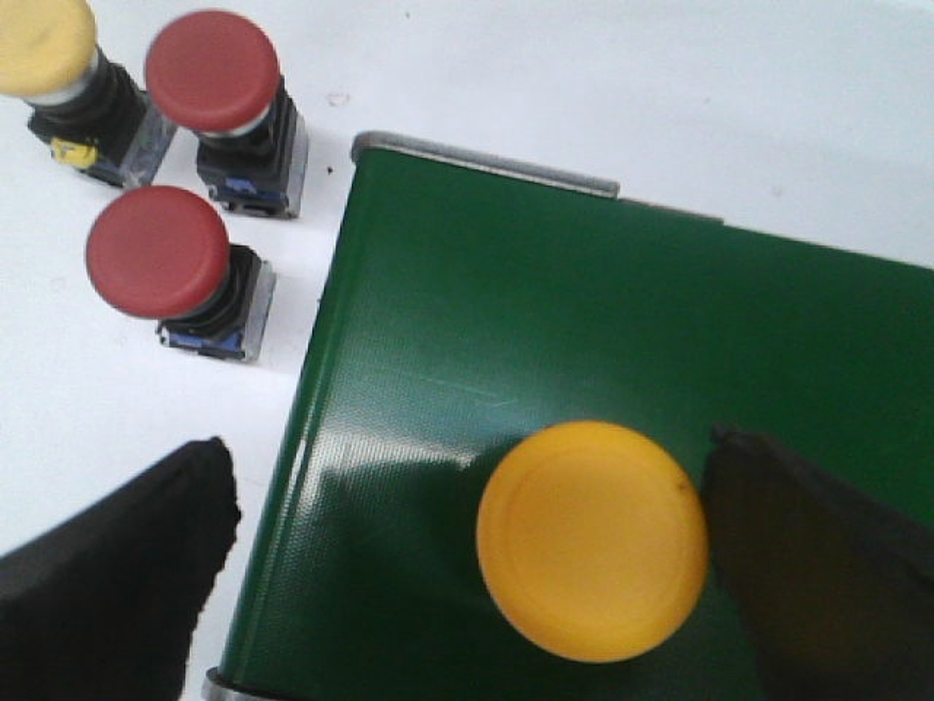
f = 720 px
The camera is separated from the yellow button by 118 millimetres.
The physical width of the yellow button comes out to 38 millimetres.
